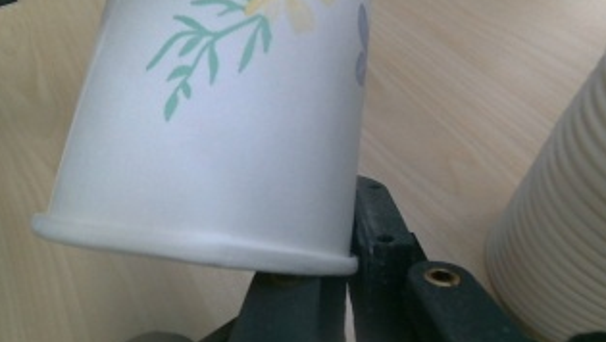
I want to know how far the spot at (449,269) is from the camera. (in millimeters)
Roughly 72 mm.
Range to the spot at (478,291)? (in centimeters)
Estimated at 6.6 cm.
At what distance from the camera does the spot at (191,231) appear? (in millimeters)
The camera is 63 mm from the spot at (191,231).
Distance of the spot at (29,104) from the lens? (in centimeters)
Depth: 26.3 cm.
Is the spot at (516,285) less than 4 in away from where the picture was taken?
no
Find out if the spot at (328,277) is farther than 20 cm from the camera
no
